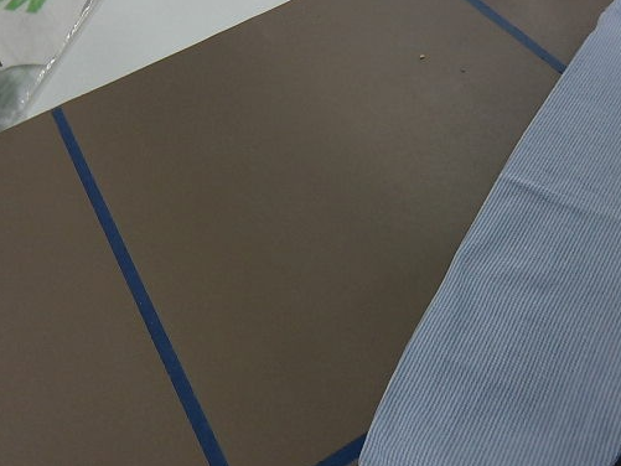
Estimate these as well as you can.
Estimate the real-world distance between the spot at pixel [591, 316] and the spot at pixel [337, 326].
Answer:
About 16.9cm apart.
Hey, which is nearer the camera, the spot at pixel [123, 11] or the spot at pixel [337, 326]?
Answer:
Pretty sure it's the spot at pixel [337, 326].
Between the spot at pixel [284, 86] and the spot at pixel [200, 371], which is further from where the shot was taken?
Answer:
The spot at pixel [284, 86] sits farther back.
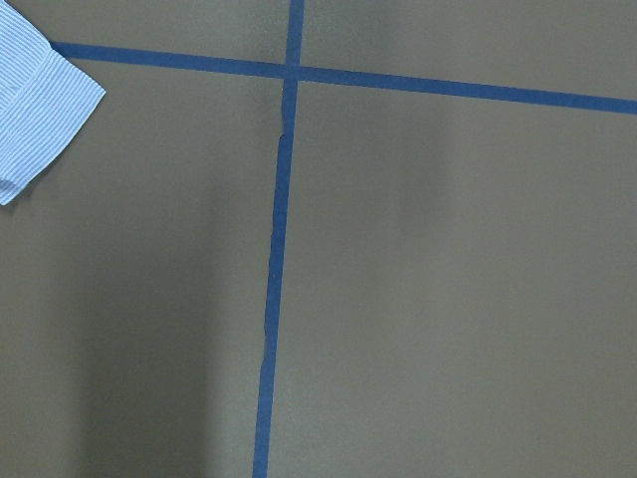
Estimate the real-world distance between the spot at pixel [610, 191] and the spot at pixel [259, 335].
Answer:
About 27.6cm apart.
